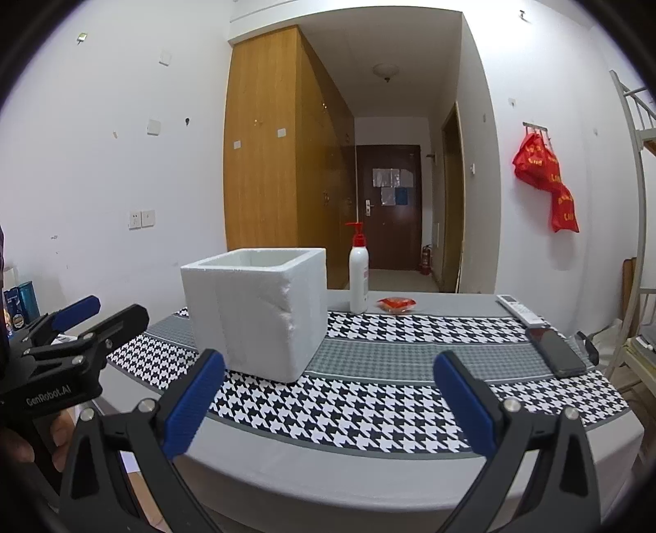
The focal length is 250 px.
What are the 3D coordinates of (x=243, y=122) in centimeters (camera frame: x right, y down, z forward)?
(-61.8, -113.6, 149.6)

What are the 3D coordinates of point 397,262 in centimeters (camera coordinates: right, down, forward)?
(113.1, -26.9, 398.8)

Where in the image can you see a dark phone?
(556, 355)

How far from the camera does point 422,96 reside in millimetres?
2474

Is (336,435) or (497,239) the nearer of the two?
(336,435)

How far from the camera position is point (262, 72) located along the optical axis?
134.6 cm

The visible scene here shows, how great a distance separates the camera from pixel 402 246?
153.44 inches

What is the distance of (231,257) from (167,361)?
22.3 cm

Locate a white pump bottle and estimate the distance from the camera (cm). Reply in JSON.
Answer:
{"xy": [359, 279], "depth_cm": 53.2}

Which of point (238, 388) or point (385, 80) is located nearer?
point (238, 388)

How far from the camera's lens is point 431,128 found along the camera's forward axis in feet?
9.955

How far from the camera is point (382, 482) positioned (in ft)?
0.554

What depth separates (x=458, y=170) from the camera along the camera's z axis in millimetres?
2365

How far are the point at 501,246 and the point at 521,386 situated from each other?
1.238 metres

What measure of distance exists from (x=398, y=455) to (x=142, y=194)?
1.457 meters

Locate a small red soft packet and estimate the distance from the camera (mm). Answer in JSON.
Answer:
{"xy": [397, 304], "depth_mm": 543}

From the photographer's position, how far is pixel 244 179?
1.610 m

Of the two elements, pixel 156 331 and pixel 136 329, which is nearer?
pixel 136 329

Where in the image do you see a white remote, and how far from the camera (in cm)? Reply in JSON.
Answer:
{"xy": [519, 310], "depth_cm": 45.8}

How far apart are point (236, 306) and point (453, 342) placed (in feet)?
1.196

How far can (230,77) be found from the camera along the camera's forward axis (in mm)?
1405
